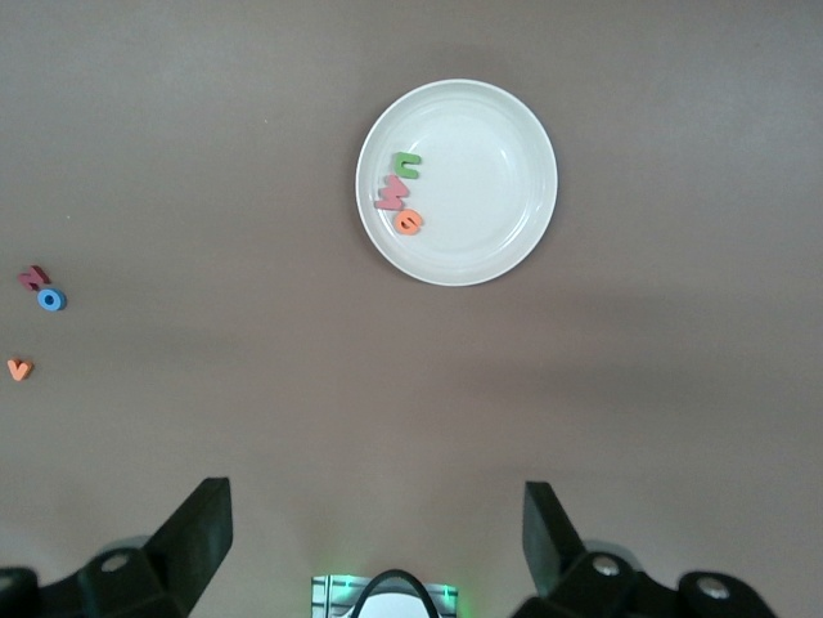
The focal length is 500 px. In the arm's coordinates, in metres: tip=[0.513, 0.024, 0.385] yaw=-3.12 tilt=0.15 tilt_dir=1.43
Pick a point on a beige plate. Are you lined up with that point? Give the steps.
Beige plate: pixel (495, 180)
Spot straight below the gripper: (409, 275)
Gap right in the picture ≈ 0.089 m
Gap up in the picture ≈ 0.094 m
Picture right, in the arm's axes = (cos(yaw), sin(yaw)) = (cos(-3.12), sin(-3.12)) = (-1.000, -0.022)
Picture up, in the arm's axes = (-sin(yaw), cos(yaw)) = (0.022, -1.000)
Move = gap right × picture right + gap up × picture up = 0.089 × (-1.000, -0.022) + 0.094 × (0.022, -1.000) = (-0.087, -0.096) m
New position = tip + move = (0.513, 0.024) + (-0.087, -0.096) = (0.426, -0.072) m
Distance to move = √((-0.087)² + (-0.096)²) = 0.130 m
Lined up (within 0.02 m)? 0.130 ≥ 0.02, so no
